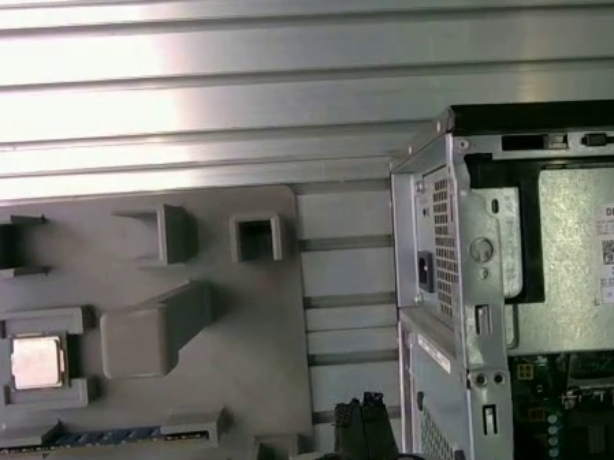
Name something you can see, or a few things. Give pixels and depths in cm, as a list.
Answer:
- tray itself [263,332]: 37.2 cm

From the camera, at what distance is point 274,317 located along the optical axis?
37.2 centimetres

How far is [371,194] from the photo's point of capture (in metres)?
0.378

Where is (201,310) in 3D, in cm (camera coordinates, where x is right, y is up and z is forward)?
(-6.6, -5.1, 34.8)

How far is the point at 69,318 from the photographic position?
1.190 ft

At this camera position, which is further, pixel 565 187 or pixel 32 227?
pixel 32 227

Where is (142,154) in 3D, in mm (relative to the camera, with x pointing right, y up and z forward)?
(-114, 52, 379)

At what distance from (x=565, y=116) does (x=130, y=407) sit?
0.321 meters

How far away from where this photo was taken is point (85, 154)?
1.245 ft

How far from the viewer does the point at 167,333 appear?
236 mm

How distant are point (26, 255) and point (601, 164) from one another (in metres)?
0.351

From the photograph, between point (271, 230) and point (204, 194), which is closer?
point (271, 230)

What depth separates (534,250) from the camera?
20.8 centimetres

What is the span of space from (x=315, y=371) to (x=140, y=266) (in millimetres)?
139

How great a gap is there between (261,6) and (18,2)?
17.1 cm

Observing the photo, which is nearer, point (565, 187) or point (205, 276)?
point (565, 187)

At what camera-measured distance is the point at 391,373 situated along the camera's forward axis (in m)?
0.377

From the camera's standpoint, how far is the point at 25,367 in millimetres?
359
